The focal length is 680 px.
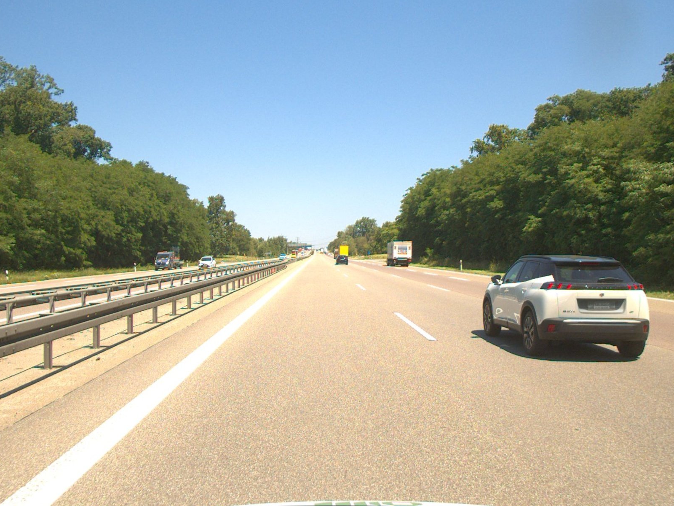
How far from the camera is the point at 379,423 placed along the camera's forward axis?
6.21 meters

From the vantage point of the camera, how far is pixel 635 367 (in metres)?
9.62

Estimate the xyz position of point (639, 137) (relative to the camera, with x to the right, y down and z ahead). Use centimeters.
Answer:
(1992, -723, 4493)

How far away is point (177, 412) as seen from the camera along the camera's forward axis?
21.9 ft

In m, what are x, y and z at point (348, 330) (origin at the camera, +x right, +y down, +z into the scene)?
(0.24, 1.50, 13.81)

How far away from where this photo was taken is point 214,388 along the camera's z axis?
7842 millimetres

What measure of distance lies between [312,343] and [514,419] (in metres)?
5.68

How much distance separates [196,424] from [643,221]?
122ft

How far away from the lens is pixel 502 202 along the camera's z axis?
227 feet

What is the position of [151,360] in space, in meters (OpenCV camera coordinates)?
(-2.68, 1.48, 9.81)

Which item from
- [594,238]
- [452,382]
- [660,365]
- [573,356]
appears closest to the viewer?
[452,382]

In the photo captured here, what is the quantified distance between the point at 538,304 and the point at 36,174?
66.7 m

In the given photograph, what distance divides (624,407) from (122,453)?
16.3ft

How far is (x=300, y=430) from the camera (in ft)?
19.8

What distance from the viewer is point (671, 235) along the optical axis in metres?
31.5

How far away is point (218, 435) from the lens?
5.79 m

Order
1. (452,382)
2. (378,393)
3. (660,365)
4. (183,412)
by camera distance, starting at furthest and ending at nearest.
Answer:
(660,365), (452,382), (378,393), (183,412)

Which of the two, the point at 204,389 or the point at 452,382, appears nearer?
the point at 204,389

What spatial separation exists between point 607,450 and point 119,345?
848 centimetres

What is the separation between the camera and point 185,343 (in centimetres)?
1154

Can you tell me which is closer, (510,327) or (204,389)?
(204,389)

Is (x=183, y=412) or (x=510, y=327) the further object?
(x=510, y=327)

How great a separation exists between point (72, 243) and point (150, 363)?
71.4 meters
